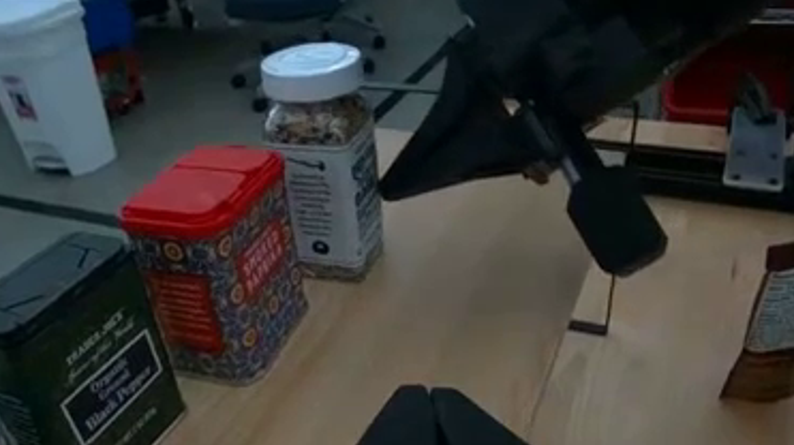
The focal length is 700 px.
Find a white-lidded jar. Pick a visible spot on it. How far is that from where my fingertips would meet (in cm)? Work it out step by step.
Where the fingertips would meet: at (434, 422), depth ≈ 11.0 cm
White-lidded jar: at (319, 120), depth ≈ 31.2 cm
Ahead = object depth − fingertip depth = 31.2 − 11.0 = 20.2 cm
Right of the fingertips ≈ -3.3 cm
Down from the fingertips ≈ -10.0 cm
Distance = √(ahead² + right² + down²) = √(20.2² + (-3.3)² + (-10.0)²) = 22.8 cm
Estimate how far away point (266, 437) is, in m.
0.27
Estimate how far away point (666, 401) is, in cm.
45.9
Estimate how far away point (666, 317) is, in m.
0.53
